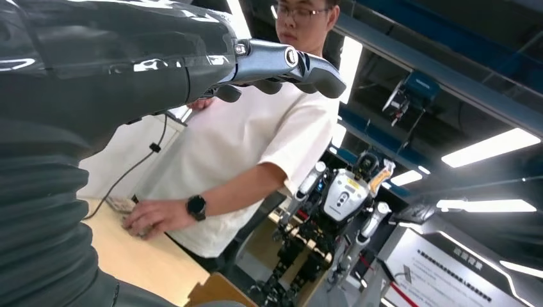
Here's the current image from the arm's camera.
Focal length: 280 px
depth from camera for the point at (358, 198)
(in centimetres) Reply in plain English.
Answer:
The point at (358, 198) has a depth from the camera of 207.5 centimetres.
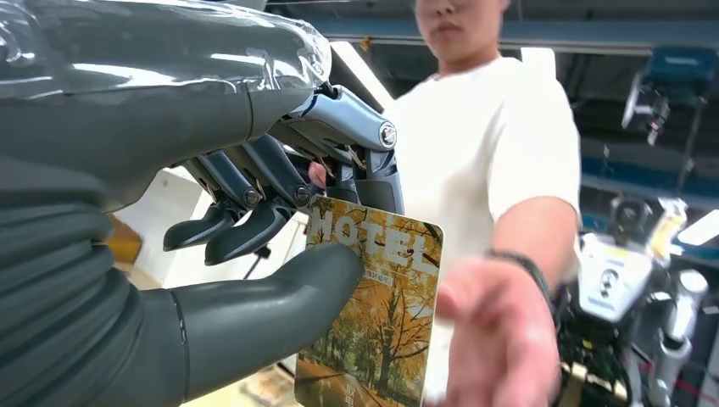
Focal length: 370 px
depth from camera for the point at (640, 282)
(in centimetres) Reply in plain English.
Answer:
The point at (640, 282) has a depth from the camera of 157.8 centimetres.
